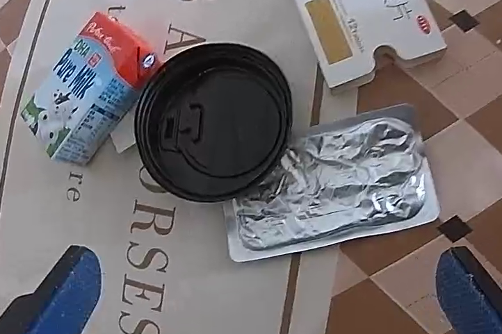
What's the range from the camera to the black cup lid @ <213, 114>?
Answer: 23.1 centimeters
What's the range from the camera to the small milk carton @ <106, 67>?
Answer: 22.7 centimeters
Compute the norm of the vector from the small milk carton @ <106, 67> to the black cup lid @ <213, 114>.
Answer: 6.7 centimeters
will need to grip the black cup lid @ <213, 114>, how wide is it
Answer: 8.6 centimeters
